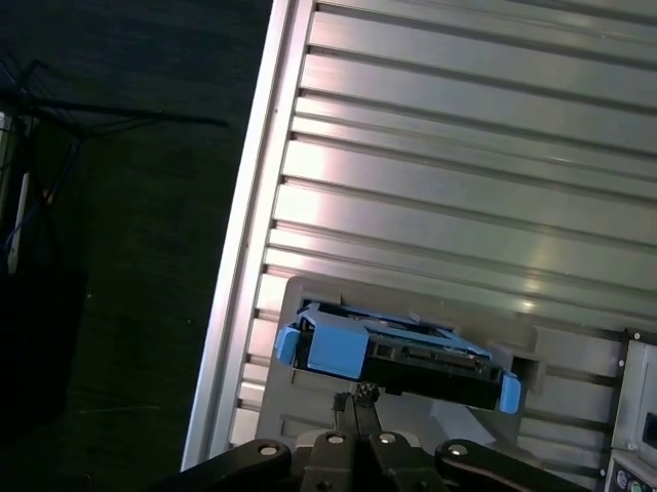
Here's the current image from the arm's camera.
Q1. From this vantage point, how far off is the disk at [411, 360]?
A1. around 196 millimeters

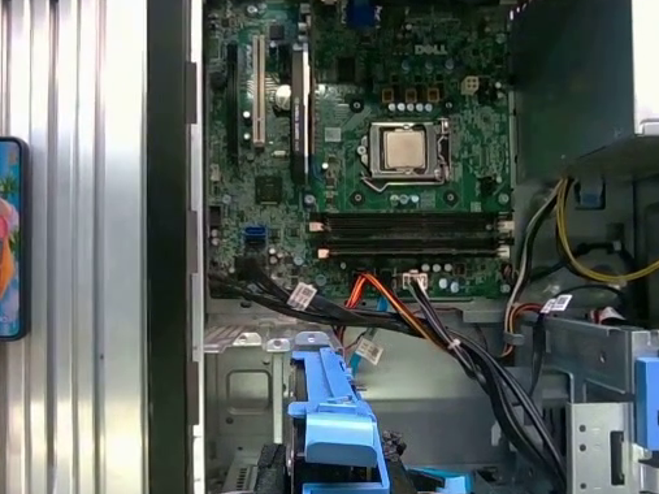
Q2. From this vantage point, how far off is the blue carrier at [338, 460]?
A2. around 123 millimeters

